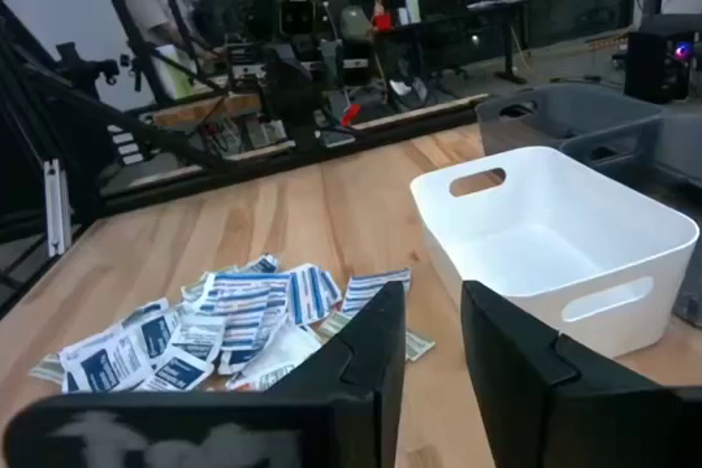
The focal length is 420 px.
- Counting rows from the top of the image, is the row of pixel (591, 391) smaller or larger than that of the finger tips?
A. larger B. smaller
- A. larger
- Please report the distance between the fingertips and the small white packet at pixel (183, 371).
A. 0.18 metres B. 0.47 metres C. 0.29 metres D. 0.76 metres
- C. 0.29 metres
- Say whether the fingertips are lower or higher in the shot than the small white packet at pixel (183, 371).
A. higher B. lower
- A. higher
